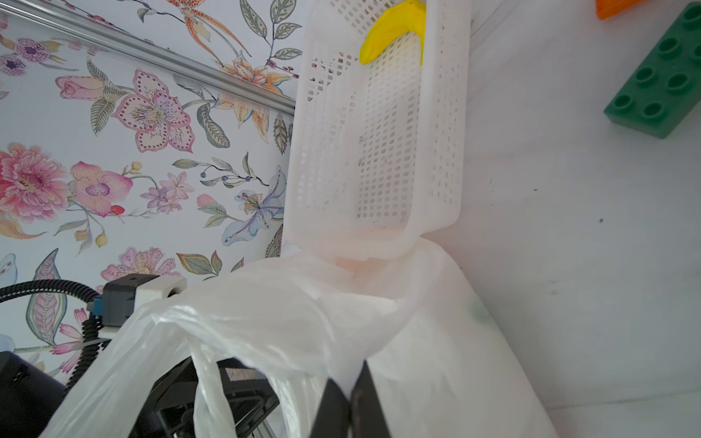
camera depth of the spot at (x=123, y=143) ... 56 centimeters
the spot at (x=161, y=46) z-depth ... 57 centimeters
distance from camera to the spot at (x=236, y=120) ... 70 centimeters
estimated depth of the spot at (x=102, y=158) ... 54 centimeters
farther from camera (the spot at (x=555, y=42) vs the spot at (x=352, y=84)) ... the spot at (x=352, y=84)
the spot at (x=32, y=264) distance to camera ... 49 centimeters
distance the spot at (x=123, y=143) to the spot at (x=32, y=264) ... 26 centimeters
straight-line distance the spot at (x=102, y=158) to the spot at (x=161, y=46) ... 25 centimeters
